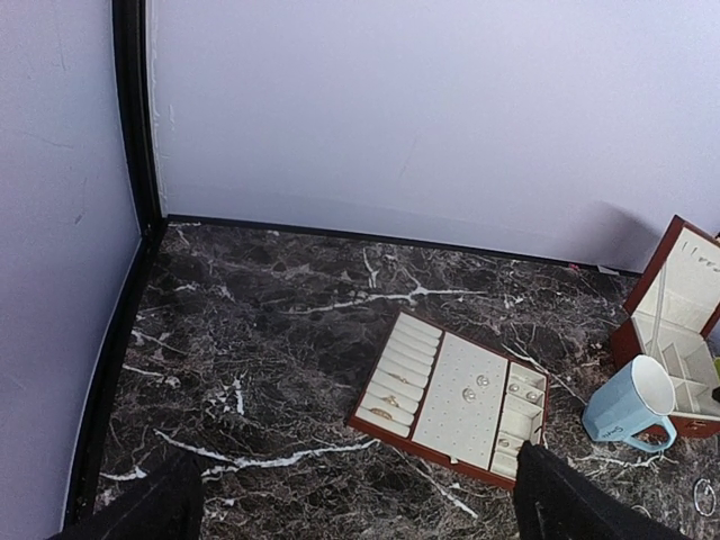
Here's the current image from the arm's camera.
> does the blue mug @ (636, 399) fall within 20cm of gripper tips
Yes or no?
No.
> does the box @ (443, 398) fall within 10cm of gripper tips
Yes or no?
No.
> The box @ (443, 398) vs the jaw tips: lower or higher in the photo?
Higher.
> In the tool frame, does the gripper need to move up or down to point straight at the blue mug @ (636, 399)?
Down.
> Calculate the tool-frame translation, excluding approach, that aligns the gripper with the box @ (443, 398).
9.5cm right, then 19.1cm down.
